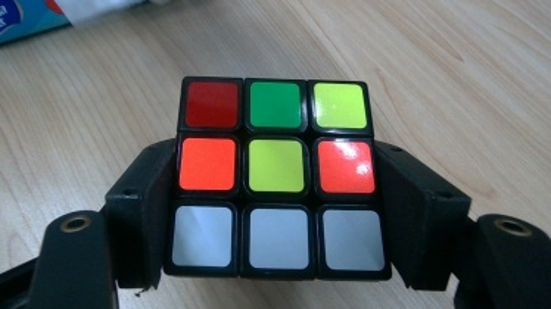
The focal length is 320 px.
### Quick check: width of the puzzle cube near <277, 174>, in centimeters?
4.8

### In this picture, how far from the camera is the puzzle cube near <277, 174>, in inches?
3.0

